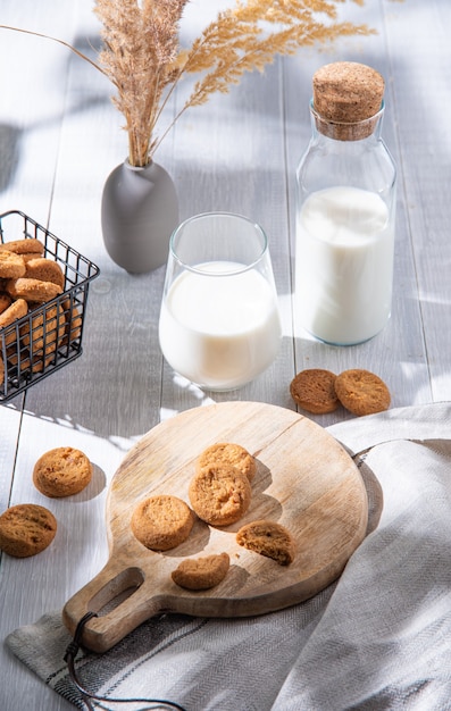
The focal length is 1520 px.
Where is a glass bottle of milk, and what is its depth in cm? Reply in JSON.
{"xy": [344, 209], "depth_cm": 119.0}
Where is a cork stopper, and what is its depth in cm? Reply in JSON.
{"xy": [347, 100], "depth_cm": 110.8}
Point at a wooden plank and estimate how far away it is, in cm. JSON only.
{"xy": [278, 495], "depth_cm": 107.3}
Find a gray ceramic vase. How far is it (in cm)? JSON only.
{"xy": [139, 216], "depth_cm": 126.6}
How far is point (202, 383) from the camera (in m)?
1.185
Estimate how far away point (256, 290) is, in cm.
115.8
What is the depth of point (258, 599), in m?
1.007
